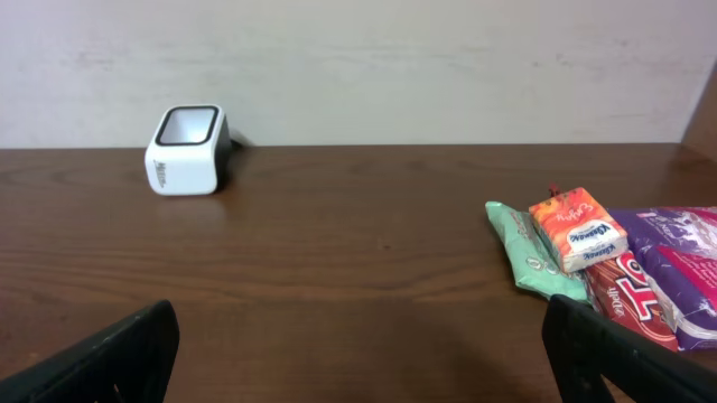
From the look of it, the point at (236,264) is 368 mm from the camera.
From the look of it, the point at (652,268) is 293 mm from the camera.
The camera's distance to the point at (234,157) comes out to 586 mm.
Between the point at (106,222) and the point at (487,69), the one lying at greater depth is the point at (487,69).
